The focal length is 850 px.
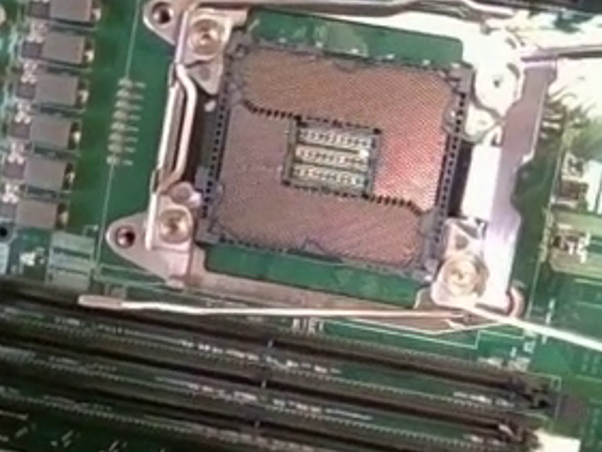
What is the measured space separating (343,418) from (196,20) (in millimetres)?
103

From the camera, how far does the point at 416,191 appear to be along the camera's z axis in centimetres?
20.6

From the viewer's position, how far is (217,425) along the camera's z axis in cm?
20.7

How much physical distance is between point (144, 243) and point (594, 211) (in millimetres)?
108

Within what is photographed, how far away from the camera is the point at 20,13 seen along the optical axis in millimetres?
208

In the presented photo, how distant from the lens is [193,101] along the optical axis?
0.20m

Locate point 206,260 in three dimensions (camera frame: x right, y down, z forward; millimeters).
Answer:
(-23, 9, 207)

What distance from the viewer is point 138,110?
0.21 metres

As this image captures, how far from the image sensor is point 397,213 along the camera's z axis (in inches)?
8.10

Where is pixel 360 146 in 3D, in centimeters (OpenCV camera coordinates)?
(1.4, -1.9, 20.6)

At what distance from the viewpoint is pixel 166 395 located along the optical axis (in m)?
0.21

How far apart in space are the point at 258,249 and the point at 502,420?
71 millimetres

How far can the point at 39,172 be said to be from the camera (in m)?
0.20

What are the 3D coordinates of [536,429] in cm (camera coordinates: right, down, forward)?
(5.3, 4.6, 19.5)

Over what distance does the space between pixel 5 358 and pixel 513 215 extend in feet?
0.42

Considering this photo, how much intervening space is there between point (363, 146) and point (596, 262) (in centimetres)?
6.2

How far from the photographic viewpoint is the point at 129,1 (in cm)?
20.7

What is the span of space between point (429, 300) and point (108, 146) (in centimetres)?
8.7
